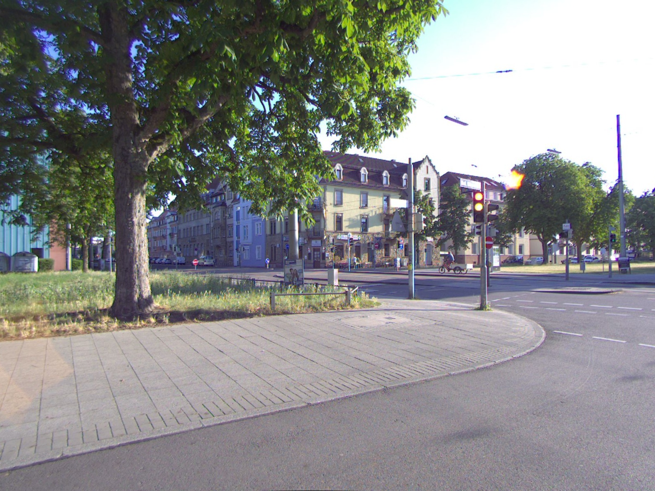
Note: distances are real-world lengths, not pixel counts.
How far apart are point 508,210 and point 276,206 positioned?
58.4m

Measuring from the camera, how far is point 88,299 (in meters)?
9.24

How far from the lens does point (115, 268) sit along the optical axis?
7.50 metres

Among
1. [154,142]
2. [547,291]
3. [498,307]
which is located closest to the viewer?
[154,142]

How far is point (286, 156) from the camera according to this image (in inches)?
429

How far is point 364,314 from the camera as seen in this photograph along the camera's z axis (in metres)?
8.58

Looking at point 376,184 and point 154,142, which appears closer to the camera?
point 154,142

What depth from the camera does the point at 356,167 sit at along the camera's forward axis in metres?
59.8

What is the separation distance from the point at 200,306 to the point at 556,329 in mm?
6968

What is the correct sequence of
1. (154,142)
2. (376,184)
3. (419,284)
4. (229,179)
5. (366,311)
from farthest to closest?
(376,184)
(419,284)
(229,179)
(366,311)
(154,142)

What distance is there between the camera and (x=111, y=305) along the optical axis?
7.52 meters

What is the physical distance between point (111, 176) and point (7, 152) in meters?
3.55

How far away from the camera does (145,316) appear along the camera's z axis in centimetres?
734

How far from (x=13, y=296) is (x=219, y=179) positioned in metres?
6.25

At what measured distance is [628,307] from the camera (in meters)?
11.0

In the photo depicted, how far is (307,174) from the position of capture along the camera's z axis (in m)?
11.9

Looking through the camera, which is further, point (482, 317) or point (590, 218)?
point (590, 218)

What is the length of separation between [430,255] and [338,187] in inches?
812

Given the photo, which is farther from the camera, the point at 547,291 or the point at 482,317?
the point at 547,291

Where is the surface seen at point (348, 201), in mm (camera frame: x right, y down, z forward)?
(2900, -5994, 58037)

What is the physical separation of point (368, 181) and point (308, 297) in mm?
51127

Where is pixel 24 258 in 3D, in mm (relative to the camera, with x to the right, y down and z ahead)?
(-20810, 888, 27020)

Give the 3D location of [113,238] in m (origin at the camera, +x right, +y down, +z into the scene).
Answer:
(-4.03, -0.13, 7.47)
